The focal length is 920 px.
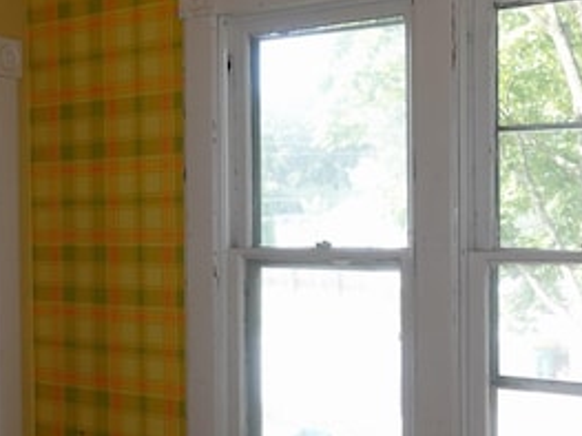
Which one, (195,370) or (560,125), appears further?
(195,370)

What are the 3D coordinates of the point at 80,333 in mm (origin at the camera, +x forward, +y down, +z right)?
(3482, 443, -809)

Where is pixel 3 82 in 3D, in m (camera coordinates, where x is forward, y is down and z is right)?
(3.47, -0.52, -1.11)

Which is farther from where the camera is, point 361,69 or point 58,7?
point 58,7

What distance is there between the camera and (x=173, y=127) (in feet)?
10.6

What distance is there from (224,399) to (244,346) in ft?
0.64

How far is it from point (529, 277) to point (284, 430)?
98 centimetres

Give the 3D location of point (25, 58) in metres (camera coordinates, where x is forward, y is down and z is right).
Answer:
(3.59, -0.63, -1.06)

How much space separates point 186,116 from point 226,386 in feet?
3.09

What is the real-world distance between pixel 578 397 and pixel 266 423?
40.9 inches

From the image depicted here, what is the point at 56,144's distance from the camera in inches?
139

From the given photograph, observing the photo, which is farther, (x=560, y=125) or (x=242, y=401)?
(x=242, y=401)

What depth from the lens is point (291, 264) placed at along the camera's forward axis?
311 cm

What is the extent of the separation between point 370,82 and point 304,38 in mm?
292

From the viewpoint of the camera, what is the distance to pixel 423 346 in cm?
281

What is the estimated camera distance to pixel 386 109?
9.65ft

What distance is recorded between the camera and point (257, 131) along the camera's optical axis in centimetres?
319

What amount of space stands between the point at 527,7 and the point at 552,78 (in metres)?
0.22

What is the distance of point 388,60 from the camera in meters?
2.94

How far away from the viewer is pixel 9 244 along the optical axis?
11.5 ft

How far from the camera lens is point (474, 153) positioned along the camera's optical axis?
9.14ft
